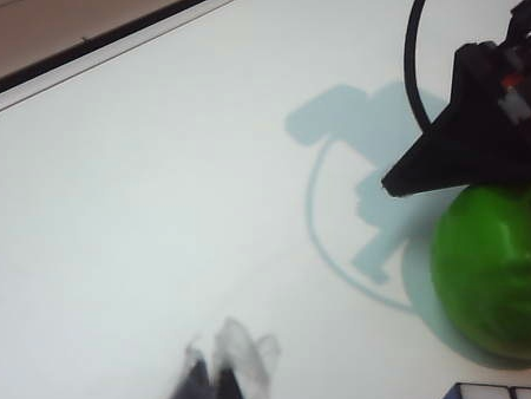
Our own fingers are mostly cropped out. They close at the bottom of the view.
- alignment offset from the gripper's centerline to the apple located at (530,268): right by 11.2cm / down by 5.5cm
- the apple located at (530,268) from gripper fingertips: 16.0cm
